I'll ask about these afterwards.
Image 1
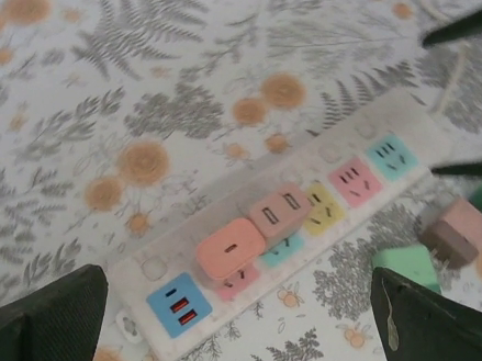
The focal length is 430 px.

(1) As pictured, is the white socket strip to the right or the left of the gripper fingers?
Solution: left
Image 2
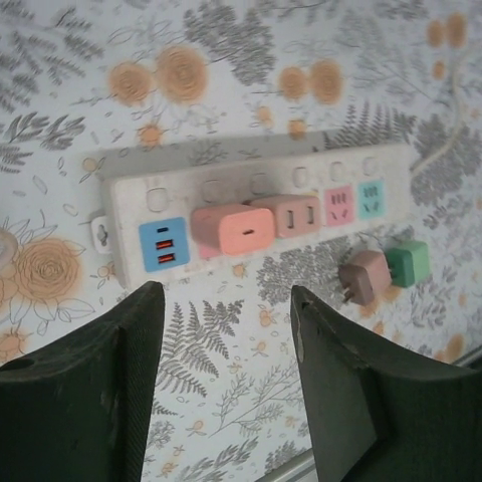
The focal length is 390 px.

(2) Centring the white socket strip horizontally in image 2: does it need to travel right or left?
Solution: left
